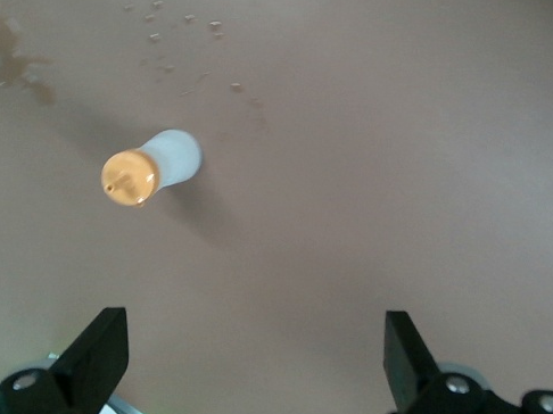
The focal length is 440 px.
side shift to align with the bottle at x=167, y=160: left: 4.7 in
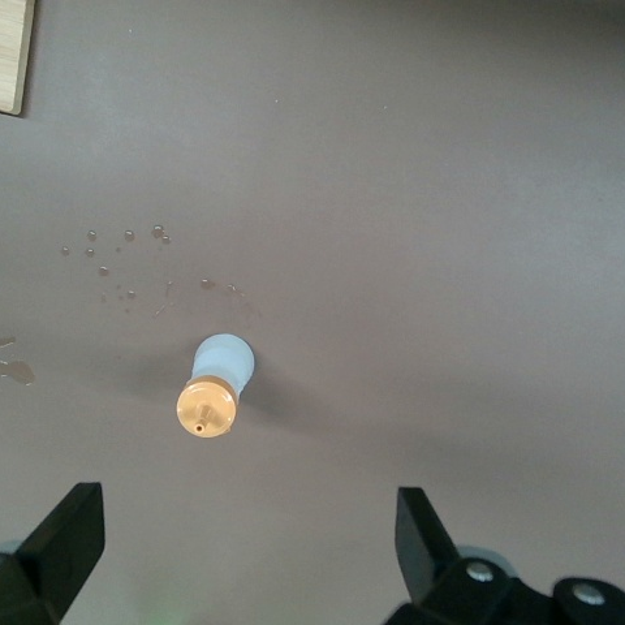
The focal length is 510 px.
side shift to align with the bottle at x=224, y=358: left: 2.0 in
